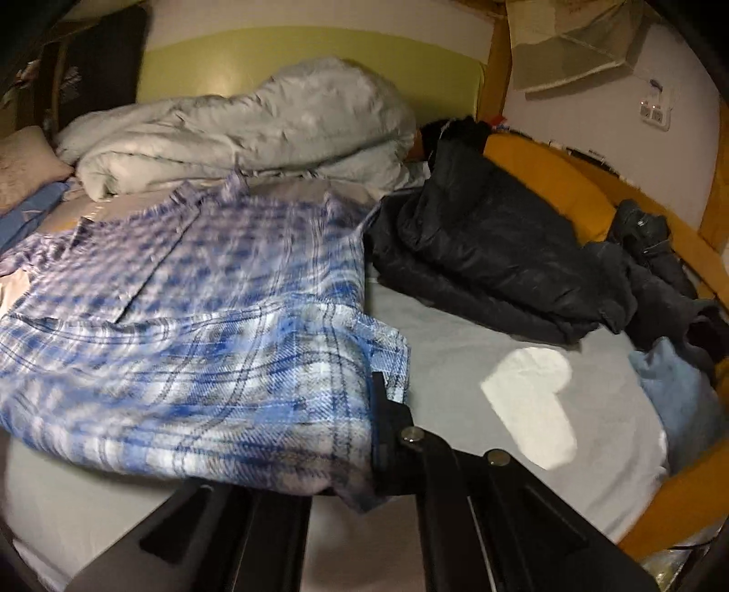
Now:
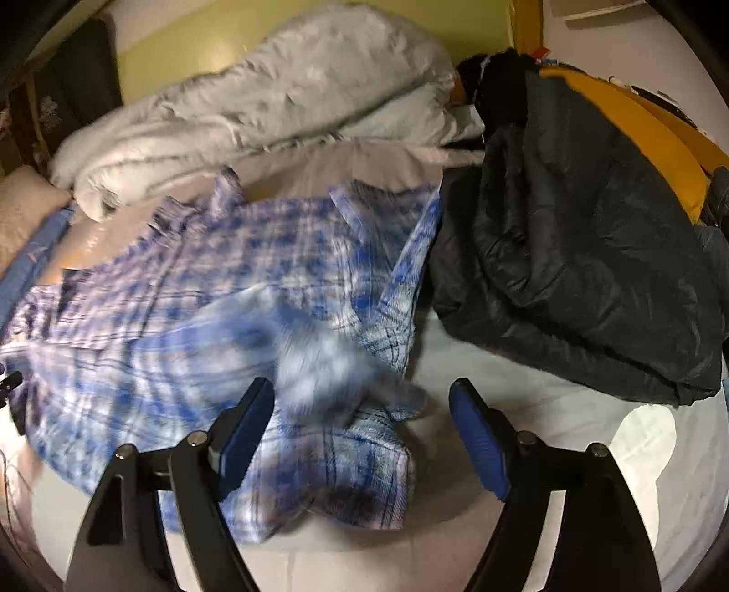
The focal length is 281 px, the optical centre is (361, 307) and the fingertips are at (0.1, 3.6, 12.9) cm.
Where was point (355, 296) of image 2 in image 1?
[325, 253]
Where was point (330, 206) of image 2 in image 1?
[308, 206]
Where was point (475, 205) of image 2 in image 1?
[400, 207]
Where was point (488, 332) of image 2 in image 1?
[402, 273]
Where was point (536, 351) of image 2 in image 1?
[434, 289]
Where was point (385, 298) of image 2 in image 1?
[345, 253]
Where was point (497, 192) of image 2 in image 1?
[414, 203]
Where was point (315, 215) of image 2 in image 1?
[298, 209]
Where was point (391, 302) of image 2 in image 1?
[348, 253]
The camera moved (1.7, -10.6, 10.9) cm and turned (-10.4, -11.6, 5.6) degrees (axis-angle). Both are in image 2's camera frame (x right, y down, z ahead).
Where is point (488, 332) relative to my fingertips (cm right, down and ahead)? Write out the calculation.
Match in image 1: (402, 273)
Lens distortion: small
Without the rotation = (402, 273) rotated by (10.4, 11.6, -5.6) degrees = (459, 209)
Parallax in y = 209 − 332 = -123 px
Pixels from centre = 209 − 307 = -98 px
Depth = (focal length × move down − pixels from centre × move ahead) / parallax = (281 × (-10.6) − (-98) × 10.9) / (-123) = (-2978.6 − (-1068.2)) / (-123) = -1910.4 / (-123) = 15.5 cm
Right of the camera ≈ 7.6 cm
Down from the camera ≈ 1.5 cm
Offset = (right, down, depth) − fingertips = (7.6, 1.5, 15.5) − (0.1, 3.6, 12.9) = (7.5, -2.1, 2.6) cm
Is that point where the fingertips would close? no
